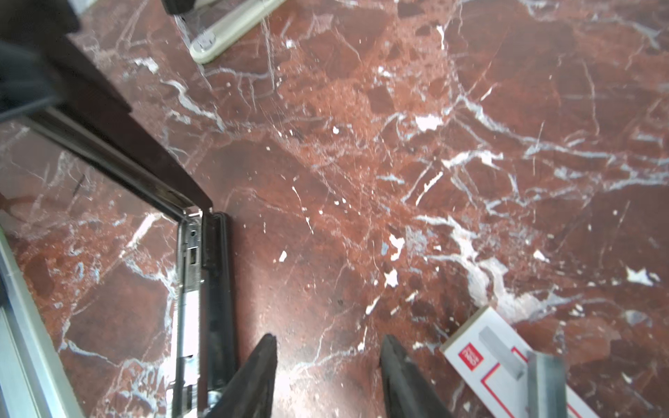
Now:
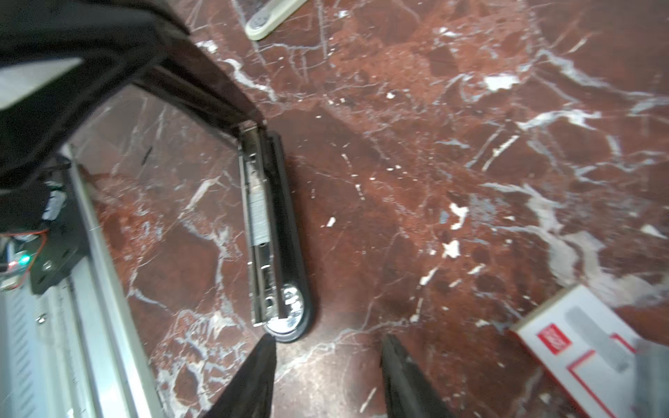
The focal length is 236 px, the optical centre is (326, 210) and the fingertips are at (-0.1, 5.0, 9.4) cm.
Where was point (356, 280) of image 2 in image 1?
[308, 314]
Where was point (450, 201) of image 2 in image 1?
[389, 233]
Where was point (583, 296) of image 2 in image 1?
[491, 317]
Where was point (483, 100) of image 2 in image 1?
[415, 138]
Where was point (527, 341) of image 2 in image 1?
[451, 360]
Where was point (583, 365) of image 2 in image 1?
[492, 376]
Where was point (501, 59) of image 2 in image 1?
[429, 101]
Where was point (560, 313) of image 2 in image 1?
[475, 333]
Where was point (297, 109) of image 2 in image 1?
[246, 139]
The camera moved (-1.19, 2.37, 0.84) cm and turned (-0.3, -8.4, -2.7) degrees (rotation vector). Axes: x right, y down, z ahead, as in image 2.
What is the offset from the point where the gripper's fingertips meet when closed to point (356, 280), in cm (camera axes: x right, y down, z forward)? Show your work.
Match in image 1: (308, 314)
Lens distortion: small, but non-square pixels can throw off triangulation
Depth ≈ 16.1 cm
Right of the camera ≈ 2.1 cm
Down from the camera ≈ 4.5 cm
From the fingertips = (right, down, depth) - fingertips = (2.1, 4.5, 16.1) - (-0.1, 5.0, 9.4) = (2.2, -0.5, 6.7) cm
Between the fingers? no
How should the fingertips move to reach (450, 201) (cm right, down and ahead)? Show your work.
Match in image 1: (389, 233)
Lens distortion: small
Without the rotation = (389, 233) rotated by (0.3, 8.4, 2.7) degrees = (427, 237)
Disparity in y = 237 - 201 = 36 px
Pixels from centre = 237 - 210 = 27 px
Depth = (focal length · move down - pixels from centre · move ahead) / disparity = (236 · 2.37 - 27 · 0.84) / 36 = (559.32 - 22.68) / 36 = 536.64 / 36 = 14.9 cm
Right of the camera = (x - centre x) · depth / focal length = (450 - 326) · 14.9 / 236 = 7.8 cm
Down from the camera = (y - centre y) · depth / focal length = (201 - 210) · 14.9 / 236 = -0.6 cm
From the fingertips = (right, down, depth) - fingertips = (7.8, -0.6, 14.9) - (-0.1, 5.0, 9.4) = (7.9, -5.6, 5.5) cm
Between the fingers? no
